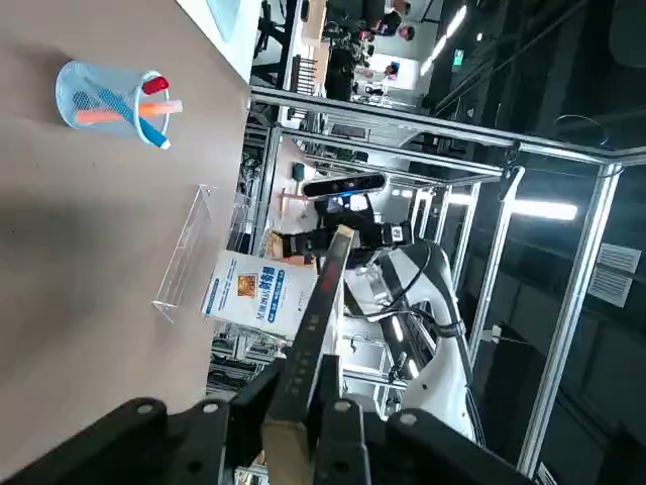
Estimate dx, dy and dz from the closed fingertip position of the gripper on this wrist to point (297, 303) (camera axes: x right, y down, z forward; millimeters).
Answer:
(-59, 85, 804)

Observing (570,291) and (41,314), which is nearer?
(41,314)

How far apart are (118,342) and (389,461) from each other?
73.9cm

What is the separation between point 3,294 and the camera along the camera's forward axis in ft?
1.426

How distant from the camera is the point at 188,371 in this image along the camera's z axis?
1153mm

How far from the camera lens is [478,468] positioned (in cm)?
8.4

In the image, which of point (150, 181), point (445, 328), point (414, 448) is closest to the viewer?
point (414, 448)

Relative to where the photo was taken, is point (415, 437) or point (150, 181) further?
point (150, 181)

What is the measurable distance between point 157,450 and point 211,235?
3.619 feet

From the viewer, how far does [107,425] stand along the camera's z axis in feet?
0.302

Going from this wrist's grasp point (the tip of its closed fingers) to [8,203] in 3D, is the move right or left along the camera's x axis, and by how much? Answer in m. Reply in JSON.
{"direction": "left", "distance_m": 0.334}

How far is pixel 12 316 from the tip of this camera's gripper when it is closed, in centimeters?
46.6

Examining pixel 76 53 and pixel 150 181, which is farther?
pixel 150 181

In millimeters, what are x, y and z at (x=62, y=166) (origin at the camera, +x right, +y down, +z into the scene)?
(-332, -103, 490)

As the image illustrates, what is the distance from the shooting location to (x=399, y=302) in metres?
0.626

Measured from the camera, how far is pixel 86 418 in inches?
25.51

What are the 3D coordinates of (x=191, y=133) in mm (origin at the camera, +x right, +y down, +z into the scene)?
(-298, -255, 872)

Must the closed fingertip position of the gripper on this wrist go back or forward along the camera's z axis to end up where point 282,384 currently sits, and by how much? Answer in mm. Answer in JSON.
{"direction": "back", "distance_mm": 33}

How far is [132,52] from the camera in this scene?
1.955ft

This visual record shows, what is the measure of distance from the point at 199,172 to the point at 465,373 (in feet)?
2.433

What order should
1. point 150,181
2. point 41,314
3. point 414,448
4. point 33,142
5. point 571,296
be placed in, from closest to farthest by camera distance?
point 414,448 → point 33,142 → point 41,314 → point 150,181 → point 571,296

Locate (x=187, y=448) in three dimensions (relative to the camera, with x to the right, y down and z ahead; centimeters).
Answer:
(-3.0, 4.3, 8.4)

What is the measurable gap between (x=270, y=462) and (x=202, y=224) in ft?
3.299

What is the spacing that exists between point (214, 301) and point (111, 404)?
0.937ft

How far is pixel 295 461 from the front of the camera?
0.105 m

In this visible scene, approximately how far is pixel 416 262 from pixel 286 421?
1.828 ft

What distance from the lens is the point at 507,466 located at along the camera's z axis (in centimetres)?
8.5
